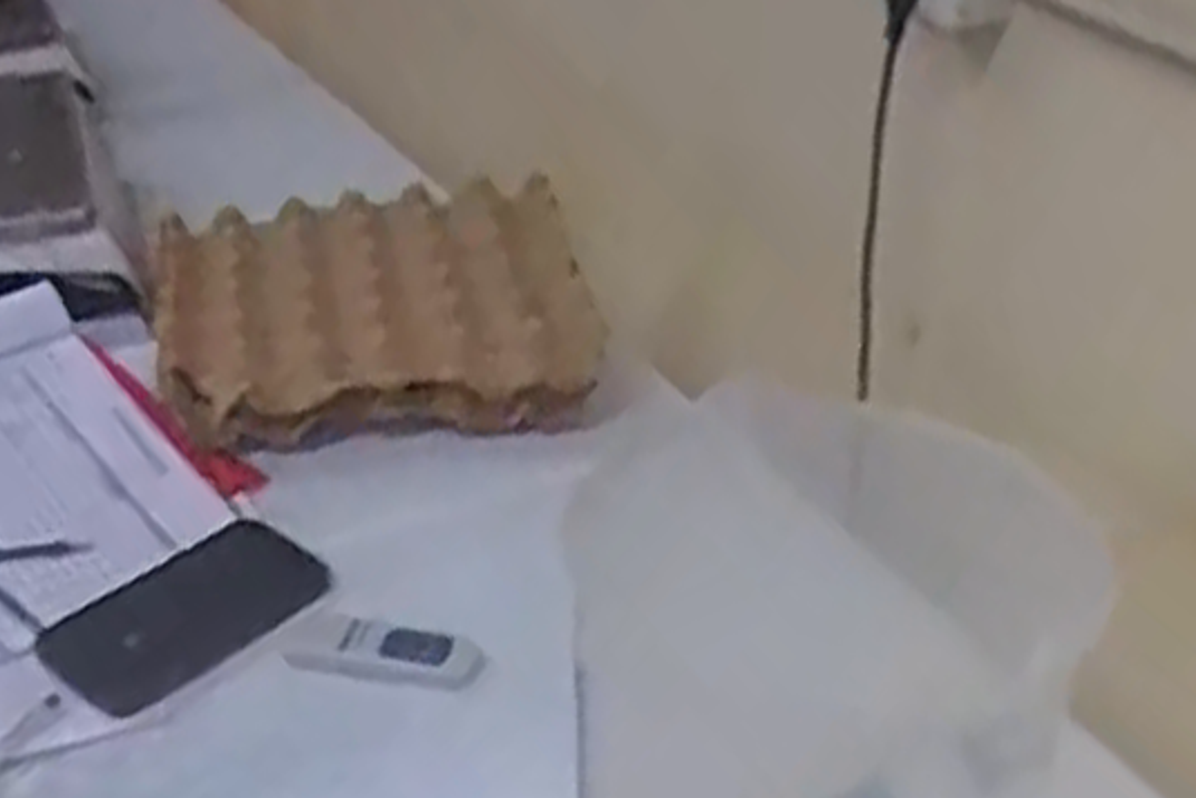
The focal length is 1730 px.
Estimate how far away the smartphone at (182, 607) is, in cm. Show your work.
Edges: (65, 687), (303, 547)
True span across the line of sight ≈ 16.5 cm
Span in the image = √((303 − 65)² + (687 − 547)²) = 276 px
Depth = focal length × true span ÷ span in the image = 1730 × 16.5 ÷ 276 = 103.4 cm
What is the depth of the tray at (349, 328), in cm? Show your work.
Edges: (154, 337), (594, 296)
True span across the line of sight ≈ 33.0 cm
Span in the image = √((594 − 154)² + (337 − 296)²) = 442 px
Depth = focal length × true span ÷ span in the image = 1730 × 33.0 ÷ 442 = 129.2 cm
